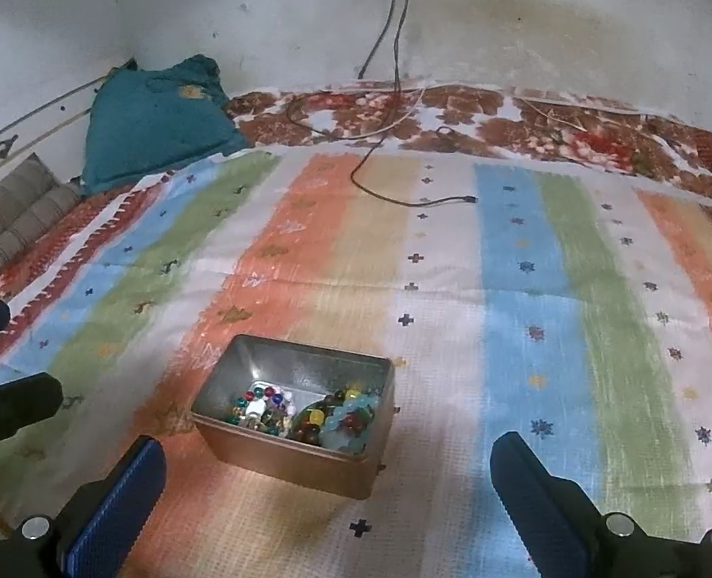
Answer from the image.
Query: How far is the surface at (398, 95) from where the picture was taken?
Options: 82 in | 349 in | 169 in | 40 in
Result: 40 in
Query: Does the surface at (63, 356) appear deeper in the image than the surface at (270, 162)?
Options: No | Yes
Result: No
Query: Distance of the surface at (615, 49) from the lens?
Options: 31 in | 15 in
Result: 31 in
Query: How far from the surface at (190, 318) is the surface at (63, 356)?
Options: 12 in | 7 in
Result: 7 in
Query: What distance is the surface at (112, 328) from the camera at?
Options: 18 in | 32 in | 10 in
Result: 18 in
